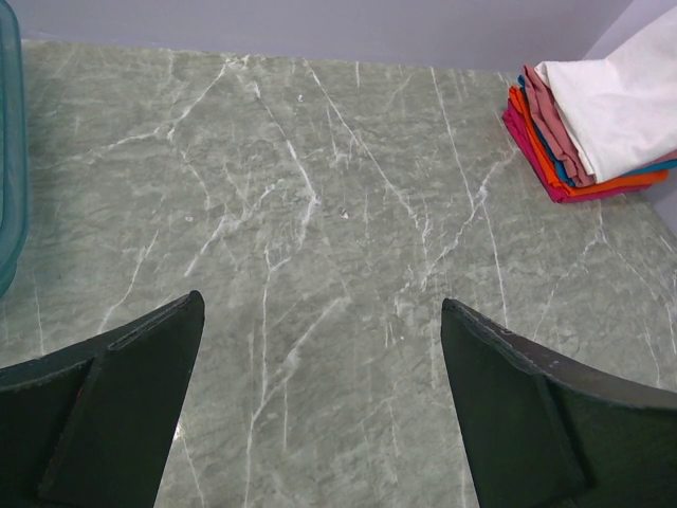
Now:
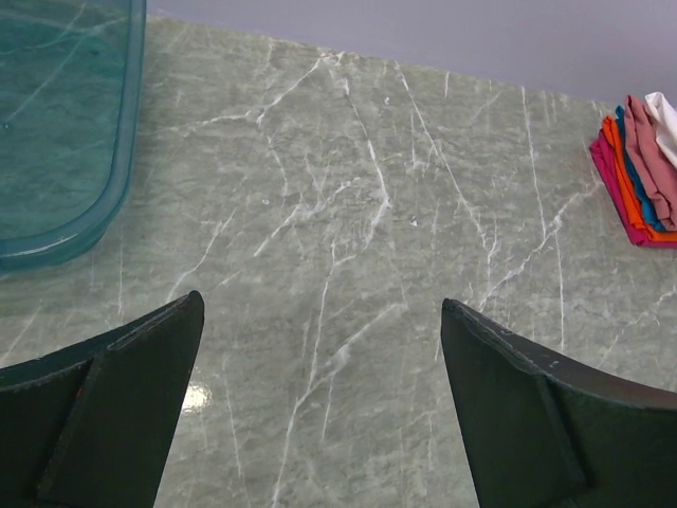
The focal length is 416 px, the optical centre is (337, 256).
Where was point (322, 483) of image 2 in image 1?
[290, 493]
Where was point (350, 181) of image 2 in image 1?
[274, 184]
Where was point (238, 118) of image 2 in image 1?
[147, 136]
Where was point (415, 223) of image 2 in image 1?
[346, 216]
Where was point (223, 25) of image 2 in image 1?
[116, 42]
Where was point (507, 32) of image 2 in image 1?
[406, 16]
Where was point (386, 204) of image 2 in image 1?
[314, 202]
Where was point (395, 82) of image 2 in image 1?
[305, 78]
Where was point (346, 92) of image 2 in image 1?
[257, 95]
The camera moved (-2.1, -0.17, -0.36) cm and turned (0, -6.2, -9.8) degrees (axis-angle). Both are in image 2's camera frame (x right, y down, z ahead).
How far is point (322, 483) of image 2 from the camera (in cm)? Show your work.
In image 1: (290, 493)
Lens distortion: small
Without the rotation = (290, 493) rotated by (0, 6.2, 9.8) degrees = (296, 483)
Parallax in x = 296 - 322 = -26 px
Pixels from centre = 296 - 337 = -41 px
Depth = (focal length * move right - pixels from centre * move ahead) / parallax = (416 * (-2.1) - (-41) * (-0.36)) / (-26) = (-873.6 - 14.76) / (-26) = -888.36 / (-26) = 34.2 cm
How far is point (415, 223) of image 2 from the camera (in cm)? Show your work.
In image 1: (346, 216)
Lens distortion: small
Without the rotation = (346, 216) rotated by (0, 6.2, 9.8) degrees = (398, 222)
Parallax in x = 398 - 415 = -17 px
Pixels from centre = 398 - 337 = 61 px
Depth = (focal length * move right - pixels from centre * move ahead) / parallax = (416 * (-2.1) - 61 * (-0.36)) / (-17) = (-873.6 - (-21.96)) / (-17) = -851.64 / (-17) = 50.1 cm
